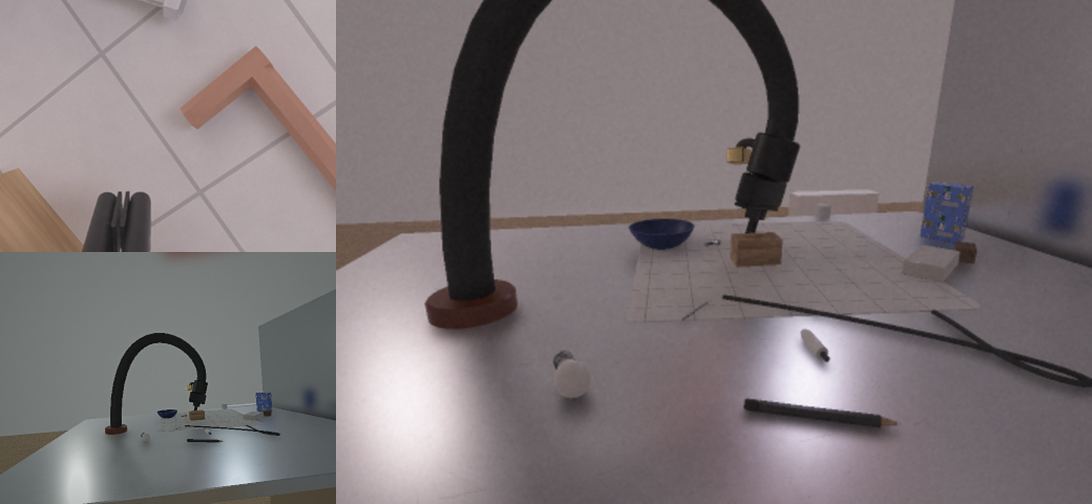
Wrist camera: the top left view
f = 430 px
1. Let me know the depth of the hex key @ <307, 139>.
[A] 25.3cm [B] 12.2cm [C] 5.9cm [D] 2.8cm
[B] 12.2cm
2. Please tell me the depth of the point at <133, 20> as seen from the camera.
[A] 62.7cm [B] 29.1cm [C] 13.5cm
[C] 13.5cm
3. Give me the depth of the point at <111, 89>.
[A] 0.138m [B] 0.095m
[A] 0.138m
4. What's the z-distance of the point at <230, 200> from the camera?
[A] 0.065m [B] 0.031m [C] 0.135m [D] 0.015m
[C] 0.135m
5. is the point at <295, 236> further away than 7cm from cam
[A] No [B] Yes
[B] Yes
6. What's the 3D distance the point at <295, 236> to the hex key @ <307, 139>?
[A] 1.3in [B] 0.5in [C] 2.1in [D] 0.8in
[A] 1.3in
